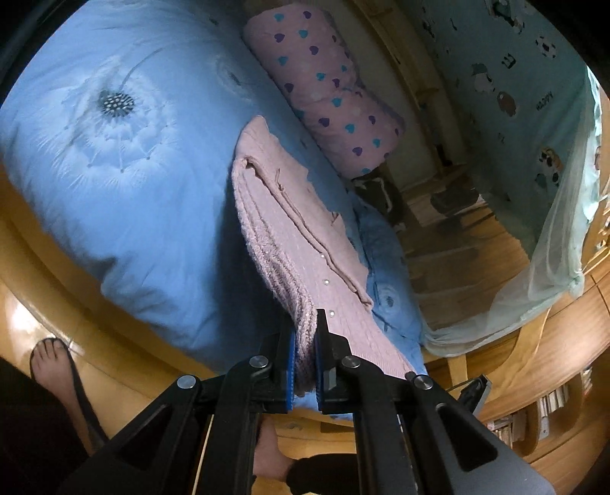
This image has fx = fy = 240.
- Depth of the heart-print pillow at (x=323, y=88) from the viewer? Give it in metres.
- Roughly 0.730 metres.
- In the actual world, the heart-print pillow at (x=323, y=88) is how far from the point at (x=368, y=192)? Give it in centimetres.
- Estimated: 71.6 centimetres.
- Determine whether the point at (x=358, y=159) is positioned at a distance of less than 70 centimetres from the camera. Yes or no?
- No
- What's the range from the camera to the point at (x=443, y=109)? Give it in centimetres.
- Depth: 108.9 centimetres.
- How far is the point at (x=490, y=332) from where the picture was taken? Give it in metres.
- Looks like 0.648 metres.
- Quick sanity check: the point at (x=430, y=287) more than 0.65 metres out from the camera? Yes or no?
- Yes
